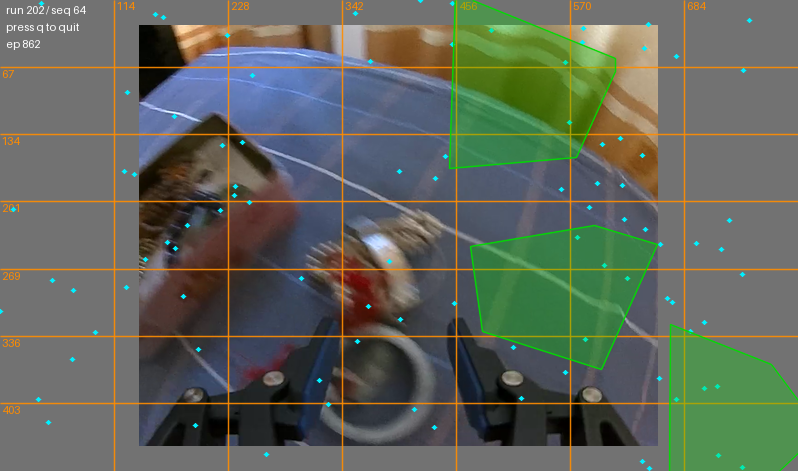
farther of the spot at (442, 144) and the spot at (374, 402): the spot at (442, 144)
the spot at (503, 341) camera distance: 169mm
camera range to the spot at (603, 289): 189mm
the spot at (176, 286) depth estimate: 142mm
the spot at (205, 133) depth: 231mm
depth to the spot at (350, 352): 163mm
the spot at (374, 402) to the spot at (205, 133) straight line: 295mm
